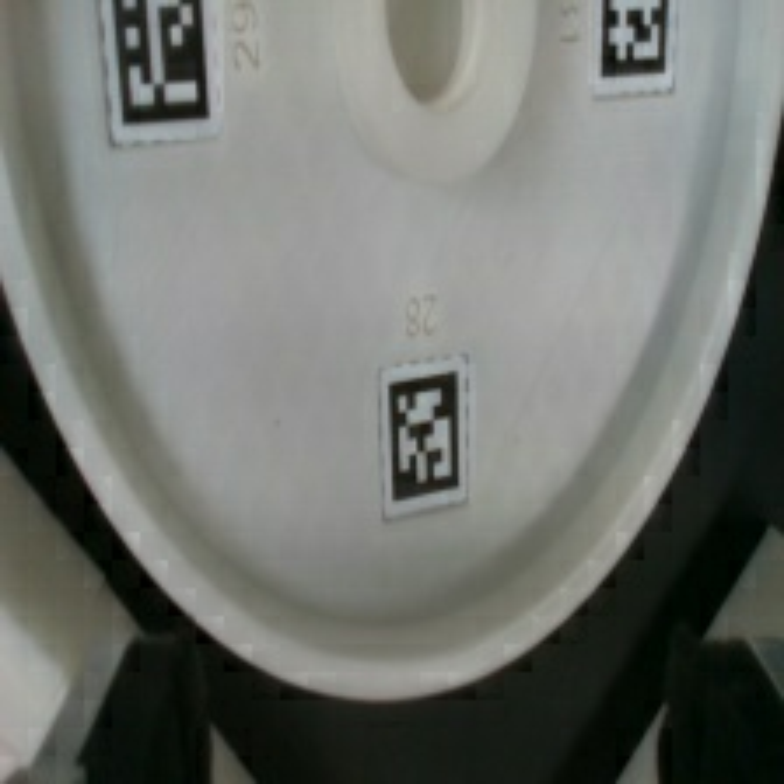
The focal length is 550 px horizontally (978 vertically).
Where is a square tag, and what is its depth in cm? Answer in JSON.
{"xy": [425, 407], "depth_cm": 15.3}
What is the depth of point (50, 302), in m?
0.125
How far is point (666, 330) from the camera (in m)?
0.164
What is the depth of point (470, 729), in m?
0.182
